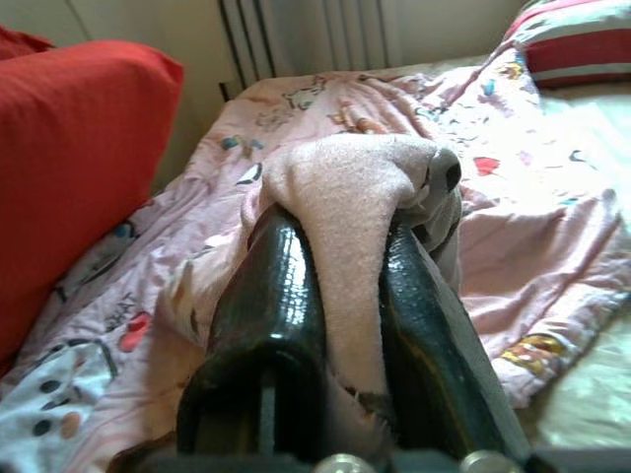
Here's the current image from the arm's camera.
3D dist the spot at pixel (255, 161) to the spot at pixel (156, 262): 395 mm
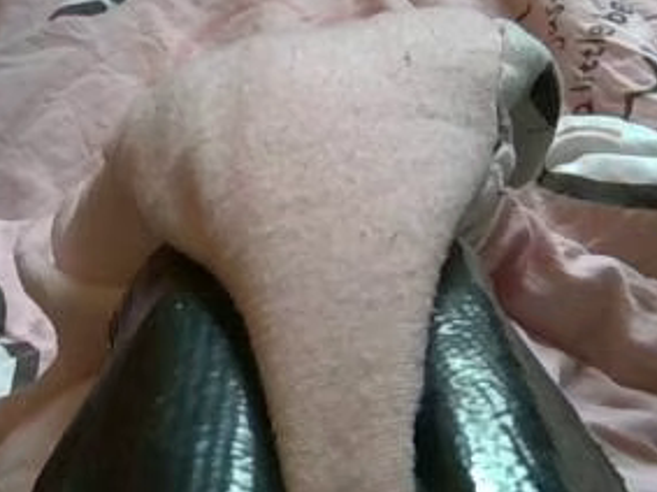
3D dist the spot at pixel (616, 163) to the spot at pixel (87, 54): 356 mm
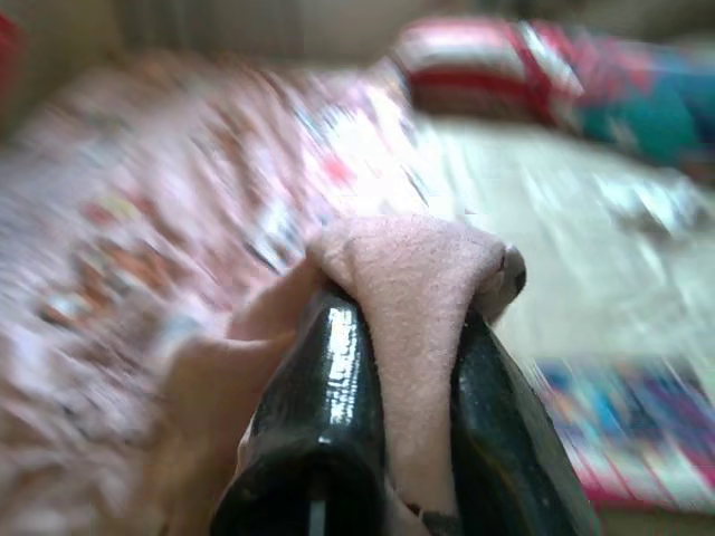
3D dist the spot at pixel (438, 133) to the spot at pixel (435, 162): 167 mm
